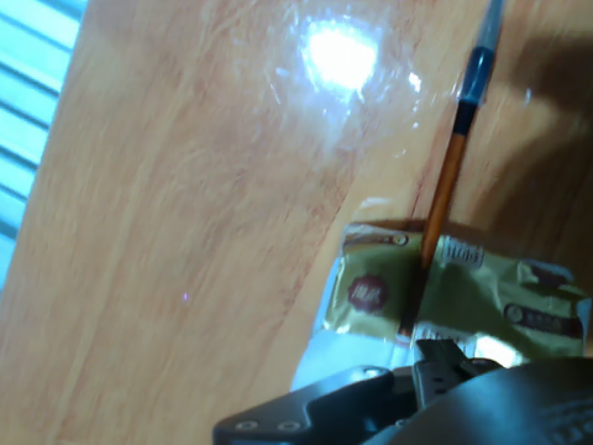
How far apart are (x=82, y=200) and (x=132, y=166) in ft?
0.129

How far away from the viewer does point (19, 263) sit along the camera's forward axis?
0.357m

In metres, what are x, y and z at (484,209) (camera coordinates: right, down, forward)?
(0.099, -0.007, 0.289)

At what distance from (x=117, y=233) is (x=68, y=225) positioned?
0.031 meters

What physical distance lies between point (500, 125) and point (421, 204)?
0.057 meters

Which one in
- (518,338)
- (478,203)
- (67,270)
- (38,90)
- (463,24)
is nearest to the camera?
(518,338)

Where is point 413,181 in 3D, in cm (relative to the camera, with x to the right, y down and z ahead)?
(6.2, -2.2, 29.3)

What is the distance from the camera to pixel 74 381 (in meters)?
0.370

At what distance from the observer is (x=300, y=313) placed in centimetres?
32.6

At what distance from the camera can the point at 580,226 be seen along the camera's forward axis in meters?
0.281

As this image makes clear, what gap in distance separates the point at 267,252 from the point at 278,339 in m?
0.054

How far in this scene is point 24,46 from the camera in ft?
1.059

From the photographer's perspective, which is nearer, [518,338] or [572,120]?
[518,338]

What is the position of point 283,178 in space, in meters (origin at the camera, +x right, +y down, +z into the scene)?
(-0.007, -0.024, 0.307)

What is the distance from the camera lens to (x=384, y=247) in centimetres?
25.9

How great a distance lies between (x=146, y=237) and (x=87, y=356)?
3.61 inches

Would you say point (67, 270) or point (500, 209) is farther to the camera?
point (67, 270)

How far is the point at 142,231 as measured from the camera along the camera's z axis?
0.334 metres

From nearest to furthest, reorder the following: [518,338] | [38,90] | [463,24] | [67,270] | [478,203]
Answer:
[518,338] → [463,24] → [478,203] → [38,90] → [67,270]

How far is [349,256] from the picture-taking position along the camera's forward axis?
25.7cm

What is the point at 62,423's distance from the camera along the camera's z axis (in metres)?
0.381

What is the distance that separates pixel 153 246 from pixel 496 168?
0.648 feet
